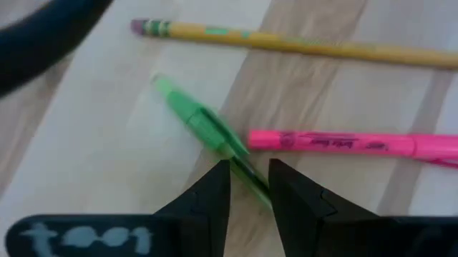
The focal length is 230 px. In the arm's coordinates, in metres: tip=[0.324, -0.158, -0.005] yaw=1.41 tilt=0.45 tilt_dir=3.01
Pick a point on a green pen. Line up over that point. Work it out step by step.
Green pen: at (202, 127)
Spot straight below the gripper: (251, 170)
Gap right in the image ~ -0.025 m
Gap up in the image ~ 0.021 m
Image right, in the arm's axes = (cos(yaw), sin(yaw)) = (cos(1.41), sin(1.41)) = (0.160, 0.987)
Image up, in the arm's axes = (-sin(yaw), cos(yaw)) = (-0.987, 0.160)
Move = gap right * image right + gap up * image up = -0.025 * (0.160, 0.987) + 0.021 * (-0.987, 0.160) = (-0.025, -0.021) m
Target = tip + move = (0.324, -0.158) + (-0.025, -0.021) = (0.299, -0.179) m
Distance to move = sqrt((-0.025)**2 + (-0.021)**2) = 0.033 m
Lined up before moving (within 0.02 m)? 0.033 >= 0.02, so no
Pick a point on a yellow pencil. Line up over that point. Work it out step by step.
Yellow pencil: at (286, 44)
Spot straight below the gripper: (251, 170)
Gap right in the image ~ 0.018 m
Gap up in the image ~ 0.064 m
Image right, in the arm's axes = (cos(yaw), sin(yaw)) = (cos(1.41), sin(1.41)) = (0.160, 0.987)
Image up, in the arm's axes = (-sin(yaw), cos(yaw)) = (-0.987, 0.160)
Move = gap right * image right + gap up * image up = 0.018 * (0.160, 0.987) + 0.064 * (-0.987, 0.160) = (-0.060, 0.028) m
Target = tip + move = (0.324, -0.158) + (-0.060, 0.028) = (0.264, -0.130) m
Distance to move = sqrt((-0.060)**2 + 0.028**2) = 0.066 m
Lined up before moving (within 0.02 m)? 0.066 >= 0.02, so no
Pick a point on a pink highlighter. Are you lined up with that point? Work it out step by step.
Pink highlighter: at (343, 143)
Spot straight below the gripper: (251, 170)
Gap right in the image ~ 0.042 m
Gap up in the image ~ 0.013 m
Image right, in the arm's axes = (cos(yaw), sin(yaw)) = (cos(1.41), sin(1.41)) = (0.160, 0.987)
Image up, in the arm's axes = (-sin(yaw), cos(yaw)) = (-0.987, 0.160)
Move = gap right * image right + gap up * image up = 0.042 * (0.160, 0.987) + 0.013 * (-0.987, 0.160) = (-0.006, 0.044) m
Target = tip + move = (0.324, -0.158) + (-0.006, 0.044) = (0.318, -0.114) m
Distance to move = sqrt((-0.006)**2 + 0.044**2) = 0.044 m
Lined up (within 0.02 m)? 0.044 >= 0.02, so no
